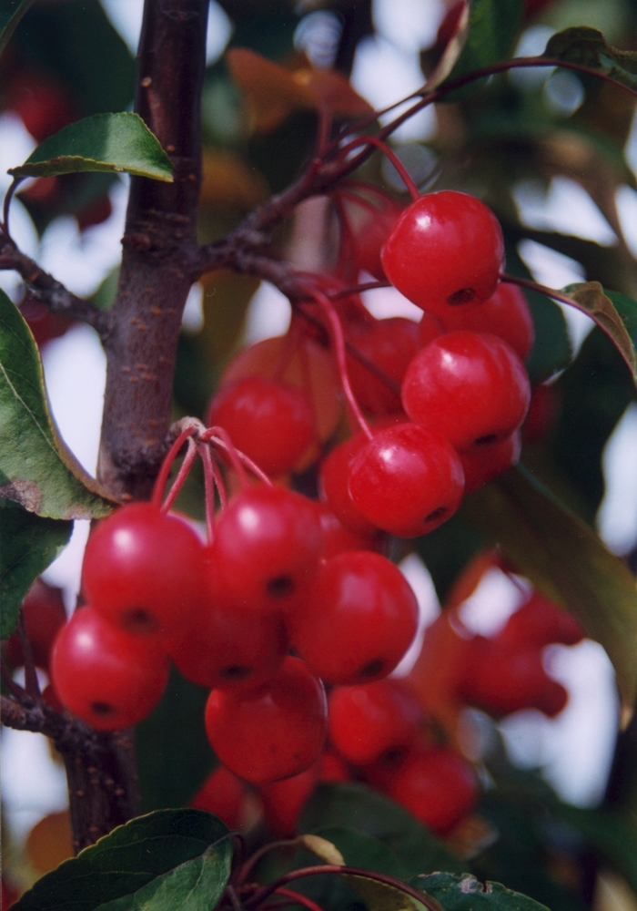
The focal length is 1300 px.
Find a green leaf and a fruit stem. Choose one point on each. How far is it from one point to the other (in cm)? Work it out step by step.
Green leaf: at (100, 149), depth ≈ 13.7 cm
Fruit stem: at (342, 358), depth ≈ 15.0 cm
Difference across the image ≈ 3.3 cm
Depth difference = 15.0 - 13.7 = 1.3 cm
Distance = √(difference across the image² + depth difference²) = √(3.3² + 1.3²) = 3.5 cm
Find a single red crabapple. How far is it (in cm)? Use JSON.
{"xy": [355, 619], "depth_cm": 12.7}
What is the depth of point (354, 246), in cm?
18.1
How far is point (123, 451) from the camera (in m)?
0.15
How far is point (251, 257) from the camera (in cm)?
16.0
